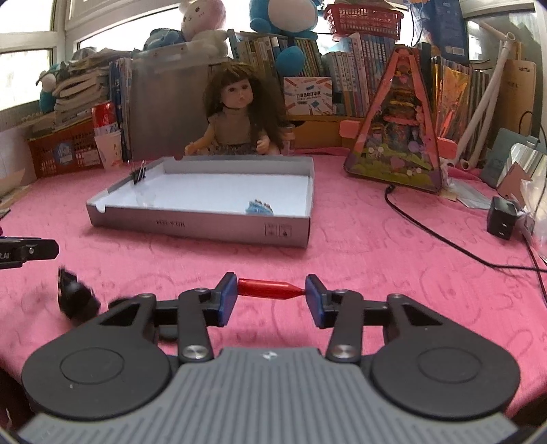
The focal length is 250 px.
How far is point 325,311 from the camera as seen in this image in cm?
9.2

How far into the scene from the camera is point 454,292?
18.2cm

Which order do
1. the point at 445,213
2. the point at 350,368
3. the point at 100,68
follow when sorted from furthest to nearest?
the point at 100,68 → the point at 445,213 → the point at 350,368

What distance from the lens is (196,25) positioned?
1.794 feet

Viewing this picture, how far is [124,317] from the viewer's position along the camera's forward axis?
74 mm

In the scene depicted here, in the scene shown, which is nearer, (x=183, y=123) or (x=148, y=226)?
(x=148, y=226)

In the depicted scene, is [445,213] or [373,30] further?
[373,30]

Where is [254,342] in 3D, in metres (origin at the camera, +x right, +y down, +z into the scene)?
(-0.011, 0.087, 0.161)

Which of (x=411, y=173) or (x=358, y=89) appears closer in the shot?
(x=411, y=173)

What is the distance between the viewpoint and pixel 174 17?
0.619 metres

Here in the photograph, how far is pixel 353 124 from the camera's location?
445 millimetres

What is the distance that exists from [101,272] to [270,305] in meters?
0.179

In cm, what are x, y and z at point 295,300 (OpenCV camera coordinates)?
(2.0, 6.7, 19.6)

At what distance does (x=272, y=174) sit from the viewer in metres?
0.456

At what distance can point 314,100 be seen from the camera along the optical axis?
0.564 meters

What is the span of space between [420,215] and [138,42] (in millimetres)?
978

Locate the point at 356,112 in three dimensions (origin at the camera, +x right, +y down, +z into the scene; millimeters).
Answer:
(217, -263, 579)

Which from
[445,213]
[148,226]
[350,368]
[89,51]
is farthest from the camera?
[89,51]

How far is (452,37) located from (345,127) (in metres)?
0.477

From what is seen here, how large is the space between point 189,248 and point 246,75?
37.8cm

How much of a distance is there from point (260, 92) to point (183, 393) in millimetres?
545

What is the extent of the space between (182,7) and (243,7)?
0.675ft

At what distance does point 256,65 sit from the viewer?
581 mm
